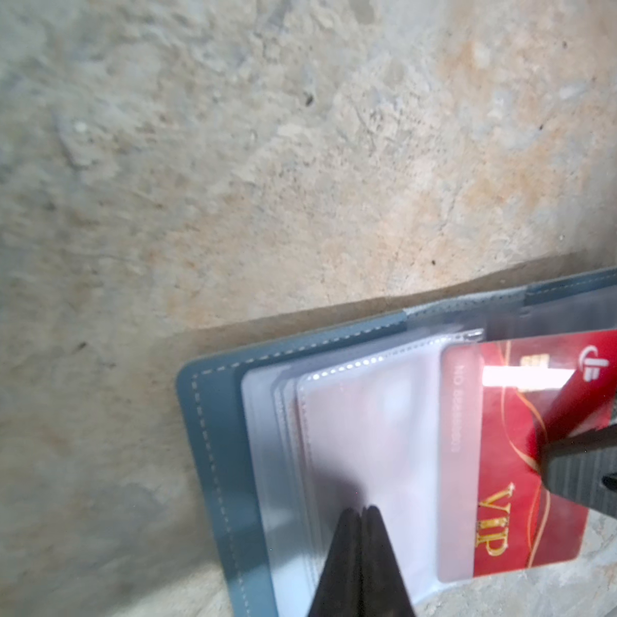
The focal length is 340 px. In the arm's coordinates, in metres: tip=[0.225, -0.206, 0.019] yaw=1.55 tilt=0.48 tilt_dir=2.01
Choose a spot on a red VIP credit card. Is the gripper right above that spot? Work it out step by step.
Red VIP credit card: at (525, 391)
Where the gripper would land: (335, 493)
Gap right in the image: about 0.051 m
Gap up in the image: about 0.031 m
Image right, in the arm's axes = (cos(yaw), sin(yaw)) = (cos(1.55), sin(1.55)) = (0.021, 1.000)
Image up, in the arm's axes = (-sin(yaw), cos(yaw)) = (-1.000, 0.021)
Move = gap right * image right + gap up * image up = 0.051 * (0.021, 1.000) + 0.031 * (-1.000, 0.021) = (-0.030, 0.052) m
New position = tip + move = (0.225, -0.206) + (-0.030, 0.052) = (0.195, -0.154) m
Length of the move = sqrt((-0.030)^2 + 0.052^2) = 0.060 m
Lined up (within 0.02 m)? 0.060 >= 0.02, so no
